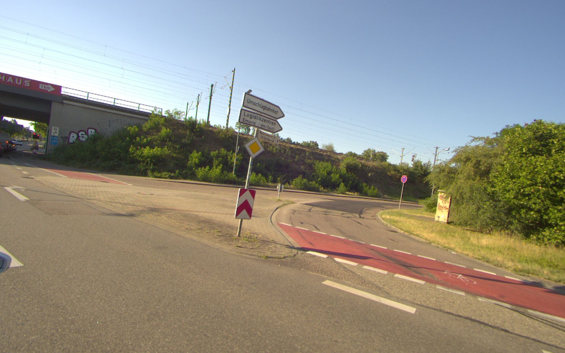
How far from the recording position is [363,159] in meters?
55.6

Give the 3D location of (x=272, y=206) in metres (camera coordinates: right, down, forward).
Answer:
(-0.60, 1.18, 16.04)

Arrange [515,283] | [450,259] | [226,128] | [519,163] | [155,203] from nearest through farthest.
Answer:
[515,283]
[450,259]
[155,203]
[519,163]
[226,128]

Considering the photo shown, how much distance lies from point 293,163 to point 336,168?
8.25m

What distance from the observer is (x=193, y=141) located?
3410 cm

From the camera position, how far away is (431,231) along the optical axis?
14269mm

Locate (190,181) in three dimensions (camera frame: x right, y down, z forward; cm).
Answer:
(-815, -20, 2534)

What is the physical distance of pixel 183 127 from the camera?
3557 cm

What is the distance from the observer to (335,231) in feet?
36.4

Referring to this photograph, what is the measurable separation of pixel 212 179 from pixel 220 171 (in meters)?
1.18

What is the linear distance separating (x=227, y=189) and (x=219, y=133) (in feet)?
53.0

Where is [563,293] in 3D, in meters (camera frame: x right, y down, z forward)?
(6.72, 2.51, 6.97)

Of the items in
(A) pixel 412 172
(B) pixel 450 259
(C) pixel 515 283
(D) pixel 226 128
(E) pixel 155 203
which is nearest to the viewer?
(C) pixel 515 283

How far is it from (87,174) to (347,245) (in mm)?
20430

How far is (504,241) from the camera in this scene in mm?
11580

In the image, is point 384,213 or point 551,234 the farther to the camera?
point 384,213

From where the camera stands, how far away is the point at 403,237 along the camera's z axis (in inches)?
497

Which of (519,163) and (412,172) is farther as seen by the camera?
(412,172)

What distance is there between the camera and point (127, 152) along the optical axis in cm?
2853

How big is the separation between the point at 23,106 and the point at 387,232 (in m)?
38.9

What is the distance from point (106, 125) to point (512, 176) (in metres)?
37.7

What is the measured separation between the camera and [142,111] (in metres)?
36.1

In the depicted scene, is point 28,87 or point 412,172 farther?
point 412,172
